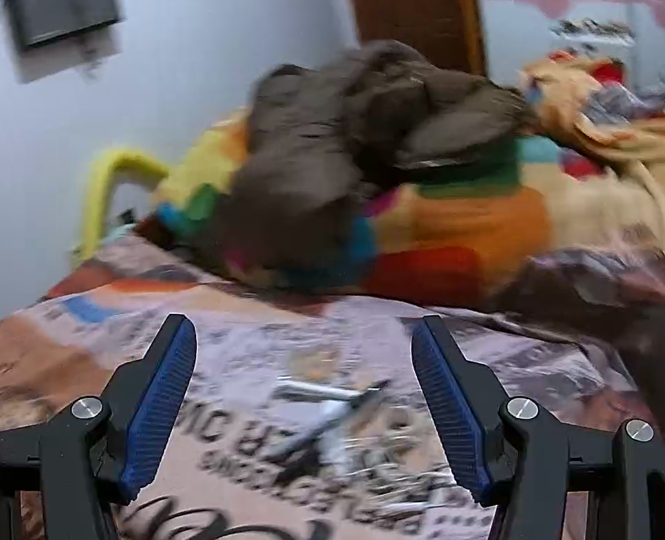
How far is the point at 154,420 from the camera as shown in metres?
0.08

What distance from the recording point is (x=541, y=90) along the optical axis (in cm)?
67.1

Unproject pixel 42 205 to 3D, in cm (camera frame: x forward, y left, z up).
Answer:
(112.8, 93.0, 18.5)

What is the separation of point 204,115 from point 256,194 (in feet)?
4.52

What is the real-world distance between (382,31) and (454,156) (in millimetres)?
2495

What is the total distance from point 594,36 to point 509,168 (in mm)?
1300

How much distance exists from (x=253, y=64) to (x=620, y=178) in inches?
72.47

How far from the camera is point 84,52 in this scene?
1.13m

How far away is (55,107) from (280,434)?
4.236 feet

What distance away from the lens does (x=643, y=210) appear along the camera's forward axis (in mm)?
441

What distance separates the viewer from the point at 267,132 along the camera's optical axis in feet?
1.95

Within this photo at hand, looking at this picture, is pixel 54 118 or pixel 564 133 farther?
pixel 54 118

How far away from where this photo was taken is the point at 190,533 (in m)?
0.30

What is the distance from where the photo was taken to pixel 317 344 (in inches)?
18.68

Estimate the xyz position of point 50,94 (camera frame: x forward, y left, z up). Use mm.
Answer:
(1064, 906, 544)

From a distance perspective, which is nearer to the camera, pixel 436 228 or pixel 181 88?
pixel 436 228

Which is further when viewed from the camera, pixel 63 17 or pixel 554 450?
pixel 63 17

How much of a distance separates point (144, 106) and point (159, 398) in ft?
5.30

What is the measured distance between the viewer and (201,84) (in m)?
1.64

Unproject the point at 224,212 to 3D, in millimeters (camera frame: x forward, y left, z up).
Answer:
(575, 150, 80)

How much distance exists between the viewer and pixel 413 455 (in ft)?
1.11

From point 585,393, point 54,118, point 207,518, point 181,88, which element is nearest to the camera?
point 207,518

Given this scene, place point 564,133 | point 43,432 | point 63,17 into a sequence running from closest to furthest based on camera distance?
point 43,432, point 564,133, point 63,17
